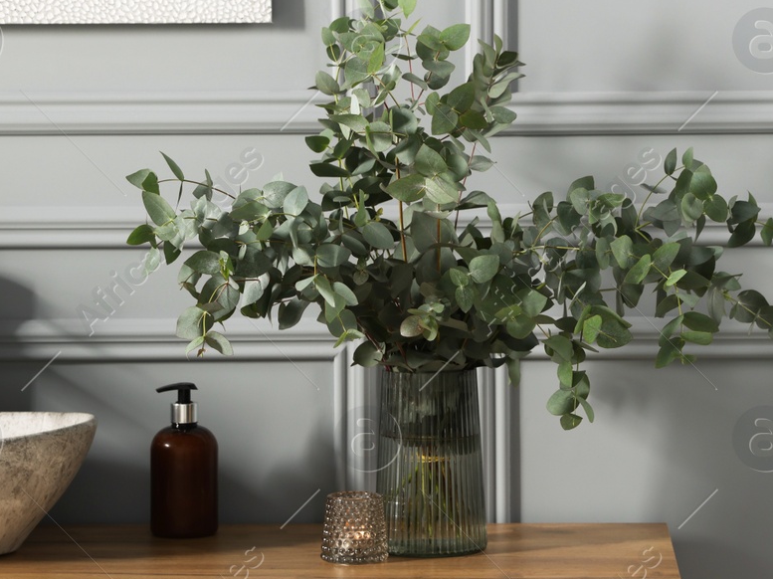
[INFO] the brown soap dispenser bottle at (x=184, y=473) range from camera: 5.3ft
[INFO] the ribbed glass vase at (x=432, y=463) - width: 0.4ft
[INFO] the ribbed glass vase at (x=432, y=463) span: 0.7ft
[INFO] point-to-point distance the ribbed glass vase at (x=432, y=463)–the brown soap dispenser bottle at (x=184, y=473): 1.0ft
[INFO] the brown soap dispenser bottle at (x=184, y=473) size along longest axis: 0.6ft
